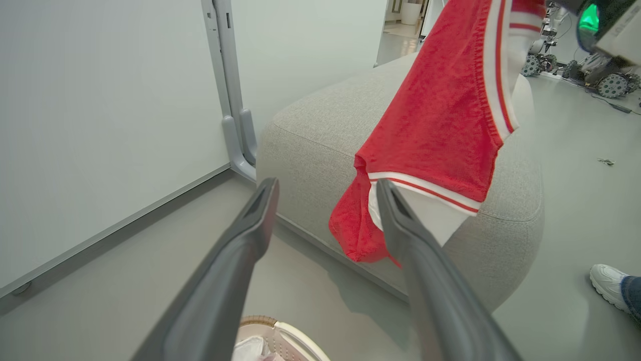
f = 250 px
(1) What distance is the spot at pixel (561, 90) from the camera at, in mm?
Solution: 2148 mm
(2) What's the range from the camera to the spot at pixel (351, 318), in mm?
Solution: 563 mm
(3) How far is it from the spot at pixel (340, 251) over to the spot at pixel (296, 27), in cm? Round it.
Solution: 77 cm
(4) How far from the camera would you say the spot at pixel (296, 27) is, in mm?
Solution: 828 mm
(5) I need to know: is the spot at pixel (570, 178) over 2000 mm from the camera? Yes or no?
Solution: No
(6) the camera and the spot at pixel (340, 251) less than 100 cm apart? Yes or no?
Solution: Yes
